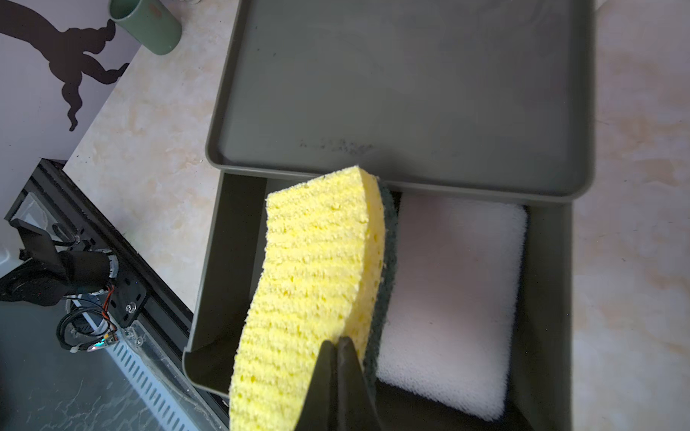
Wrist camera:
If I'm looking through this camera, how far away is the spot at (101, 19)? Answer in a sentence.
The spot at (101, 19) is at a depth of 48.8 cm.
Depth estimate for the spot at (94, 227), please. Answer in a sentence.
The estimated depth of the spot at (94, 227) from the camera is 44.8 cm.
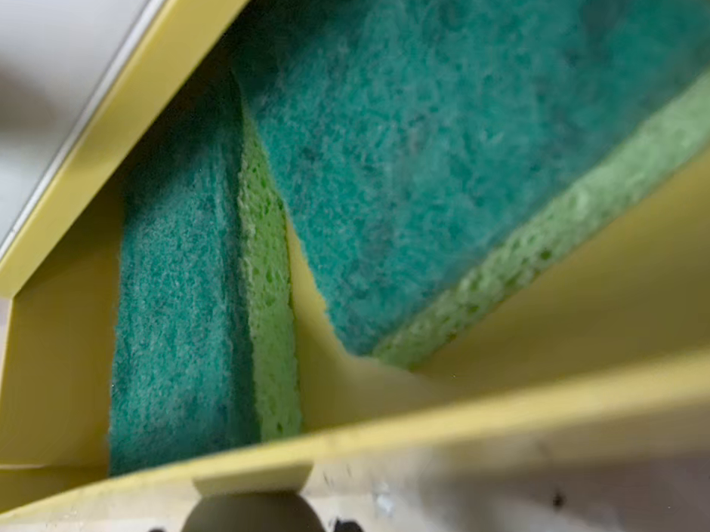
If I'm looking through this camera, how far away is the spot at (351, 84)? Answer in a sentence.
The spot at (351, 84) is at a depth of 10.2 cm.
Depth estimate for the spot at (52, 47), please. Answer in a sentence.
The estimated depth of the spot at (52, 47) from the camera is 7.8 cm.
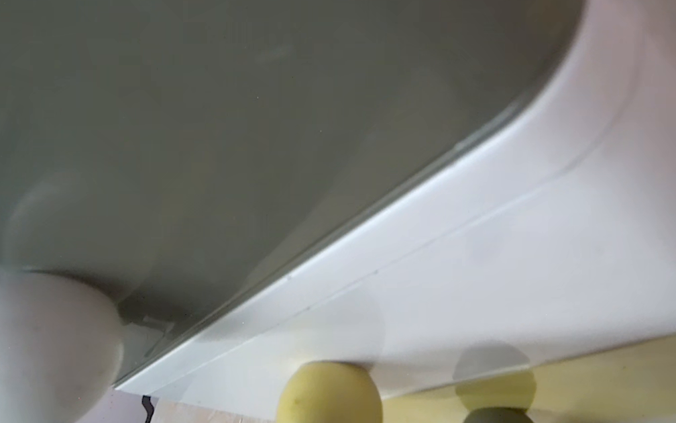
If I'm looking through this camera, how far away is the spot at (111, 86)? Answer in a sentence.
The spot at (111, 86) is at a depth of 4.8 cm.
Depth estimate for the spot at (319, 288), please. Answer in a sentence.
The estimated depth of the spot at (319, 288) from the camera is 8.5 cm.
